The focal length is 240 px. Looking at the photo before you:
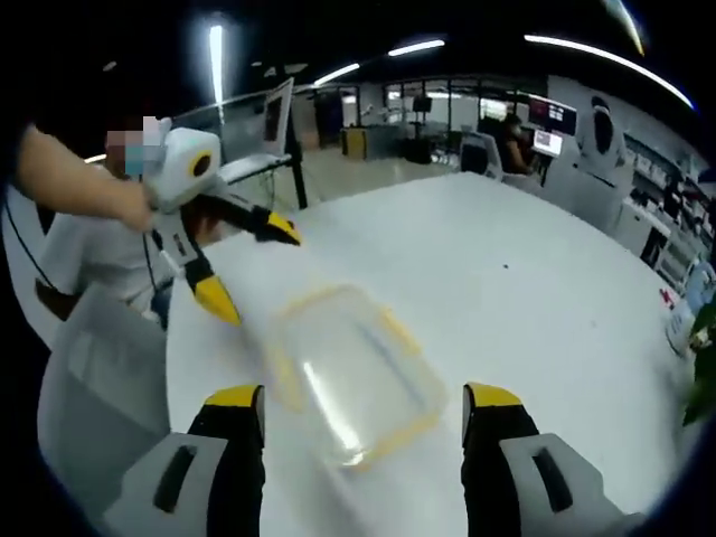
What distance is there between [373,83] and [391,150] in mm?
1939

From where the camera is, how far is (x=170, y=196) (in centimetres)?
14.8

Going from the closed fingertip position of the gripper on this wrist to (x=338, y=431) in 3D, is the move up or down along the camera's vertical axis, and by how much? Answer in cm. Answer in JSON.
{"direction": "down", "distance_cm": 10.0}

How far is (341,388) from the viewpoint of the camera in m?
0.240

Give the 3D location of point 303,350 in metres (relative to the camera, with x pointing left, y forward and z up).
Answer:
(0.073, 0.281, -0.094)

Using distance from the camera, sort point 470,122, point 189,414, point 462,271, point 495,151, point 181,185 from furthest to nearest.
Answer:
point 470,122 → point 495,151 → point 462,271 → point 189,414 → point 181,185

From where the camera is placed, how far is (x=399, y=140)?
430.7 cm

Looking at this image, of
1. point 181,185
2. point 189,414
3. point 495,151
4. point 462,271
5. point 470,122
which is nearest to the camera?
point 181,185

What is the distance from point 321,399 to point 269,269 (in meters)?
0.277

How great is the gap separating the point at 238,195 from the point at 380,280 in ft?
0.810

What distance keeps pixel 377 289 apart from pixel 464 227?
29.6 cm

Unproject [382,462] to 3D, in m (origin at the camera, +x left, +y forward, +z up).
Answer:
(-0.019, 0.172, -0.176)

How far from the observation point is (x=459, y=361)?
0.254 metres

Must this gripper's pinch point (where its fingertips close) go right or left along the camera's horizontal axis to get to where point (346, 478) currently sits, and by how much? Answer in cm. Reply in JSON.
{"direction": "left", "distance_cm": 2.6}

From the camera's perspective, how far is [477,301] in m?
0.330

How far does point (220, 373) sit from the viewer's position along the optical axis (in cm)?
24.9

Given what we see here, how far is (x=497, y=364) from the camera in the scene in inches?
9.54

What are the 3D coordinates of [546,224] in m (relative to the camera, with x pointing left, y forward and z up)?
(-0.552, 0.540, 0.154)

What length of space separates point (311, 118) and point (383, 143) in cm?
187.4

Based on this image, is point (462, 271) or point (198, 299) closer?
point (198, 299)

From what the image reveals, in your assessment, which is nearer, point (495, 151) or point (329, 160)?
point (495, 151)

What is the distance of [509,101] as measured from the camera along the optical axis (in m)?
3.131

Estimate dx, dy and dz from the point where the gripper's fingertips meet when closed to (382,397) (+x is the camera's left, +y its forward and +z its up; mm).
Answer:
(-10, 101, -75)

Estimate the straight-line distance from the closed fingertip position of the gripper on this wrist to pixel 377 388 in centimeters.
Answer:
12.9

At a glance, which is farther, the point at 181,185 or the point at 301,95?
the point at 301,95

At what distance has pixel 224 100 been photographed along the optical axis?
356.9 cm

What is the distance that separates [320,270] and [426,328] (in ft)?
0.687
